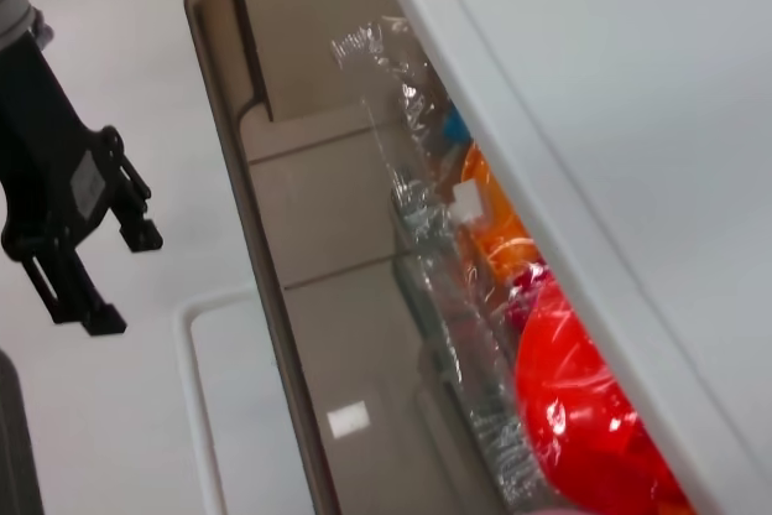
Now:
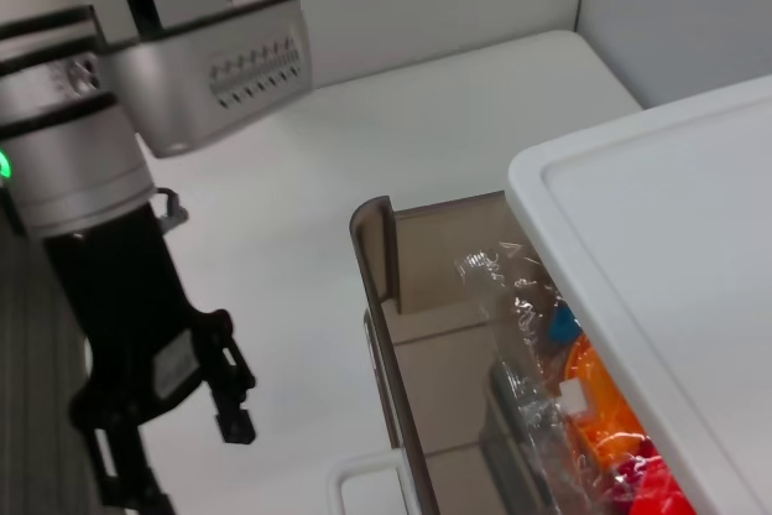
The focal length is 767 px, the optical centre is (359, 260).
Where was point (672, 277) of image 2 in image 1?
[577, 44]
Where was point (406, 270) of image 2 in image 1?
[271, 60]
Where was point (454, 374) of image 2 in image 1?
[340, 184]
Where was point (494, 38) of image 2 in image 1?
out of view
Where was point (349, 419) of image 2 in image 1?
hidden
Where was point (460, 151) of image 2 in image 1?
out of view
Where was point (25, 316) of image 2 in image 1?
out of view
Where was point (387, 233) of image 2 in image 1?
[240, 14]
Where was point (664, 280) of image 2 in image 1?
[568, 47]
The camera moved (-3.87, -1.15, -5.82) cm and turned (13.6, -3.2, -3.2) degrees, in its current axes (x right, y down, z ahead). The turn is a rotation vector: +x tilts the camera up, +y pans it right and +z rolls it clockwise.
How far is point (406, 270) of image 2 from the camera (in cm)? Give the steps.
Same point in image 1: (271, 60)
Lens distortion: small
With the camera's turn undone = (271, 60) rotated by (-13.6, 3.2, 3.2) degrees = (322, 244)
Shift in x = 322 - 406 = -84 px
Pixels from centre = 322 - 359 = -37 px
Depth = (focal length * move right - pixels from centre * move ahead) / shift = (767 * (-3.87) - (-37) * (-5.82)) / (-84) = (-2968.29 - 215.34) / (-84) = -3183.63 / (-84) = 37.9 cm
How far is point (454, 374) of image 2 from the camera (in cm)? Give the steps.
Same point in image 1: (340, 184)
Lens distortion: small
With the camera's turn undone = (340, 184) rotated by (-13.6, 3.2, 3.2) degrees = (382, 367)
Shift in x = 382 - 454 = -72 px
Pixels from centre = 382 - 359 = 23 px
Depth = (focal length * move right - pixels from centre * move ahead) / shift = (767 * (-3.87) - 23 * (-5.82)) / (-72) = (-2968.29 - (-133.86)) / (-72) = -2834.43 / (-72) = 39.4 cm
